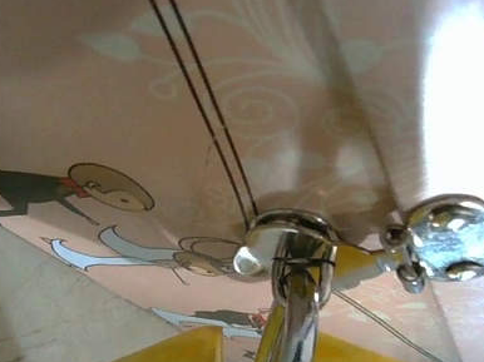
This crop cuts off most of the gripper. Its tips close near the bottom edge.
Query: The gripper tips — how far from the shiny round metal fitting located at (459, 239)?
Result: About 4.6 centimeters
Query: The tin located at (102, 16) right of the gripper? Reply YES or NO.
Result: NO
